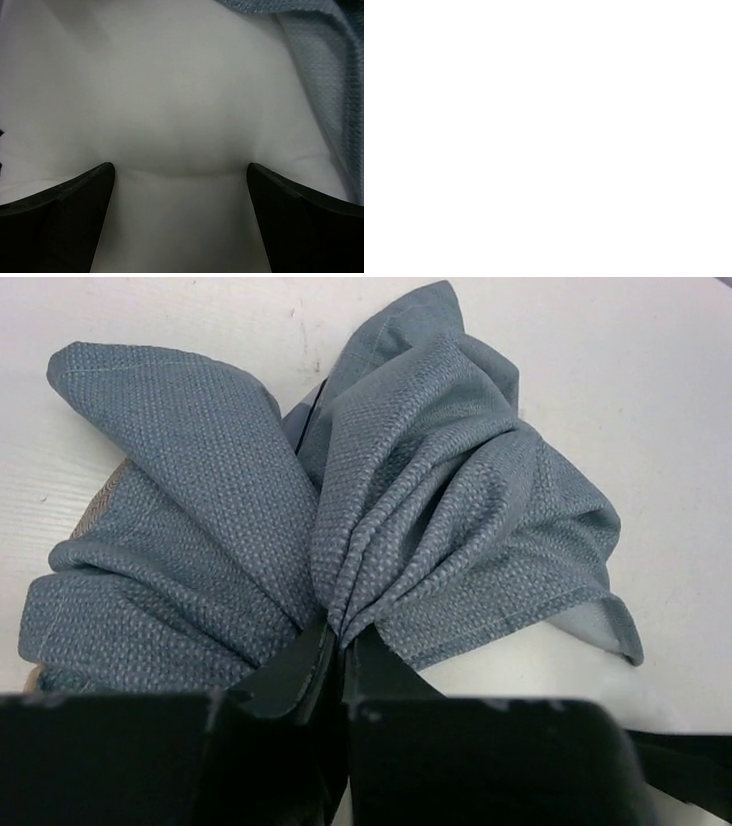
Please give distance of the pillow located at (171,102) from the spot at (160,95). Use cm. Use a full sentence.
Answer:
In the real scene, the pillow located at (171,102) and the spot at (160,95) are separated by 0.8 centimeters, point to point.
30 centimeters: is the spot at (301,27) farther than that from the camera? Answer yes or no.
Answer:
no
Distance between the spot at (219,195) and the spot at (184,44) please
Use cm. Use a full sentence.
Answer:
The 3D distance between the spot at (219,195) and the spot at (184,44) comes to 9.9 centimeters.
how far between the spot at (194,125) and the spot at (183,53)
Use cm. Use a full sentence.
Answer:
Taking depth into account, the spot at (194,125) and the spot at (183,53) are 4.6 centimeters apart.
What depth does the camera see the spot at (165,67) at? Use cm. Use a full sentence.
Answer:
The spot at (165,67) has a depth from the camera of 14.0 centimeters.
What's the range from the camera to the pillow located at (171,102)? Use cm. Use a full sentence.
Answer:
The camera's distance to the pillow located at (171,102) comes out to 14.0 centimeters.
